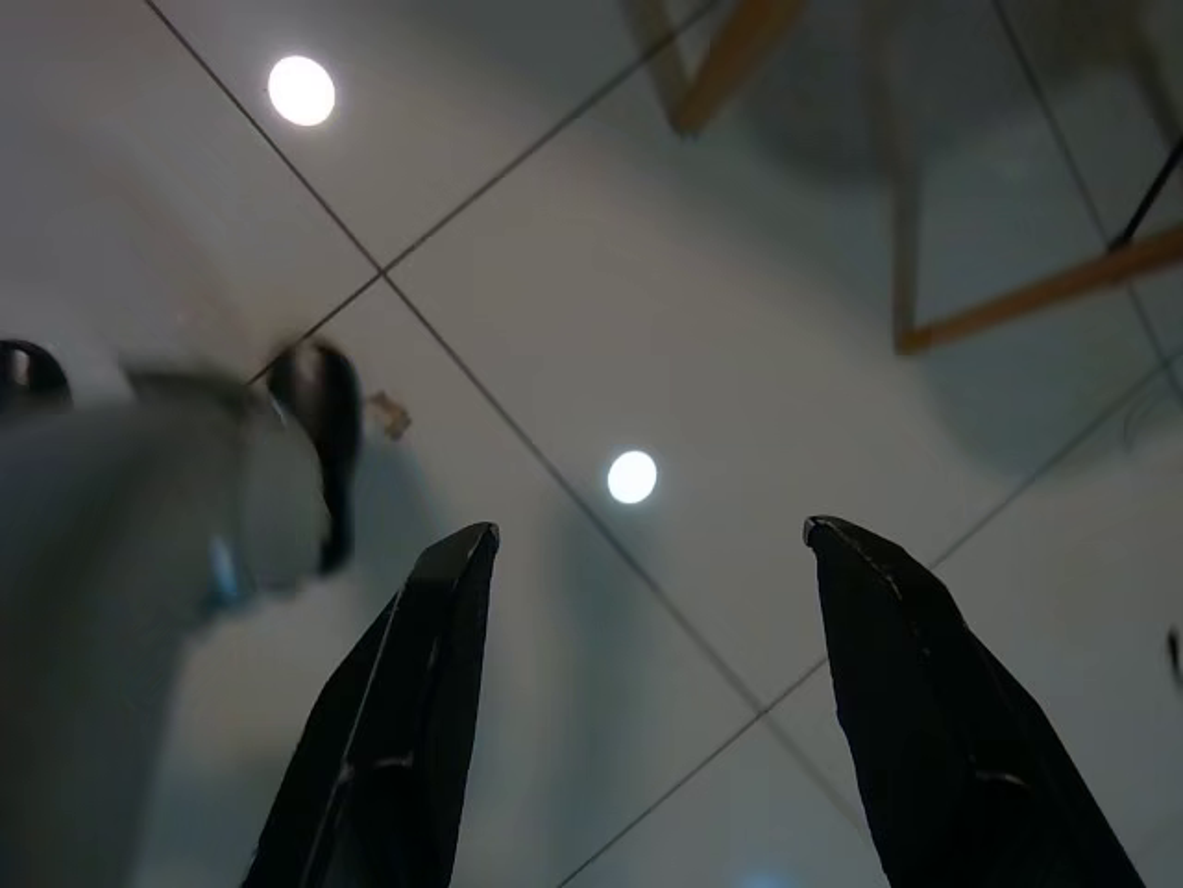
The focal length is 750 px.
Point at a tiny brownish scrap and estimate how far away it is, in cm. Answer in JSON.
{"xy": [390, 417], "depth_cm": 69.0}
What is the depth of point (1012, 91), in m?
0.875
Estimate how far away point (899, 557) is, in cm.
9.4
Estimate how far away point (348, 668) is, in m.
0.080
